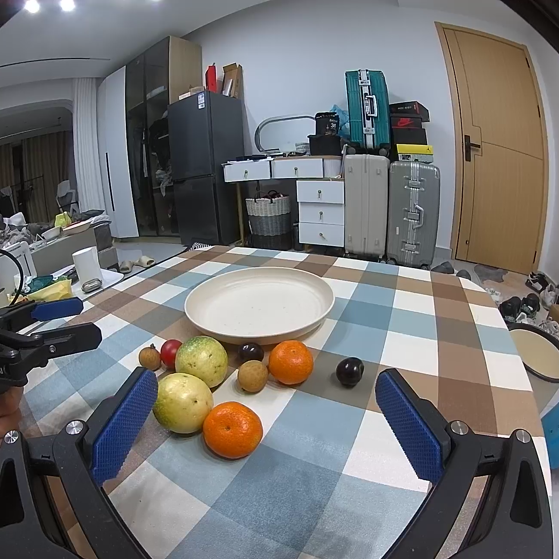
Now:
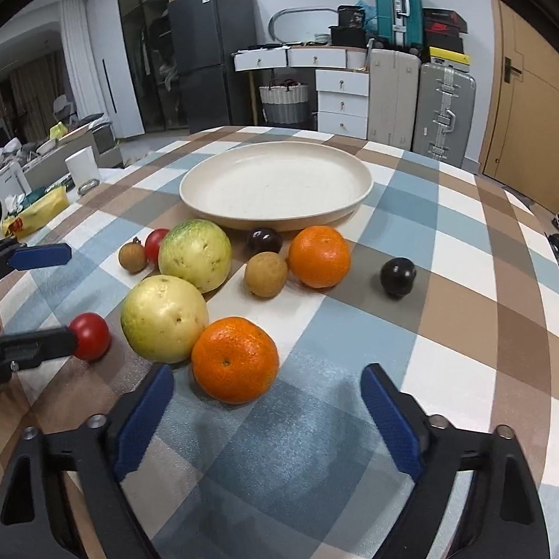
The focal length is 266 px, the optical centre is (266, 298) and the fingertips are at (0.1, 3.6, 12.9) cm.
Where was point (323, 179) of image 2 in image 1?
[296, 300]
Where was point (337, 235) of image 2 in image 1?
[302, 346]
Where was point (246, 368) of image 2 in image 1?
[241, 431]
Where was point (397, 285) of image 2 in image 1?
[348, 377]
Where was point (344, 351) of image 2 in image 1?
[310, 424]
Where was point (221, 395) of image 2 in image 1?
[224, 451]
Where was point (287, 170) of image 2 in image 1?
[268, 293]
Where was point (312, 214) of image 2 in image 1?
[286, 331]
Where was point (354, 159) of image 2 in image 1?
[321, 280]
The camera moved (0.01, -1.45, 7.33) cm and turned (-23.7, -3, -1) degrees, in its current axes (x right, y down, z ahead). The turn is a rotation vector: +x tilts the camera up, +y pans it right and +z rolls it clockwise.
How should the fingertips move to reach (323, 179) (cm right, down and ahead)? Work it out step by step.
In image 1: (296, 300)
Lens distortion: too large to triangulate
Depth by eye ≈ 28.5 cm
Right of the camera ≈ 6.7 cm
Down from the camera ≈ -14.0 cm
Offset = (right, down, depth) - fingertips = (6.7, -14.0, 28.5) - (0.1, 3.6, 12.9) = (6.6, -17.6, 15.6) cm
Is that point where the fingertips would close? no
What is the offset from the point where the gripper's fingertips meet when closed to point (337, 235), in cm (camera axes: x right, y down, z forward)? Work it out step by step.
In image 1: (302, 346)
Lens distortion: too large to triangulate
Depth by eye ≈ 16.9 cm
Right of the camera ≈ 4.7 cm
Down from the camera ≈ -4.2 cm
Offset = (right, down, depth) - fingertips = (4.7, -4.2, 16.9) - (0.1, 3.6, 12.9) = (4.6, -7.8, 4.0) cm
Is that point where the fingertips would close? no
